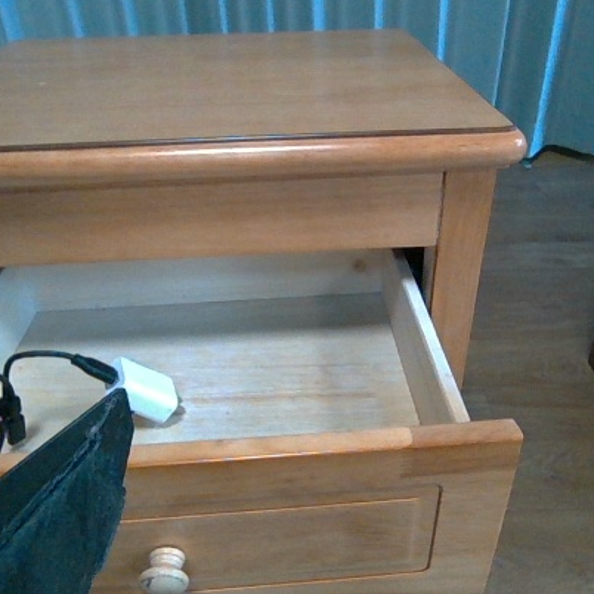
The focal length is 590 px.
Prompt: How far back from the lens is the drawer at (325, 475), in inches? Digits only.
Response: 11.5

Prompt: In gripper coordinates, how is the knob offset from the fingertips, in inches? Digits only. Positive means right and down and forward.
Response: -3.4, +8.5, +4.0

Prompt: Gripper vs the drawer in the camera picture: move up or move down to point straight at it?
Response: down

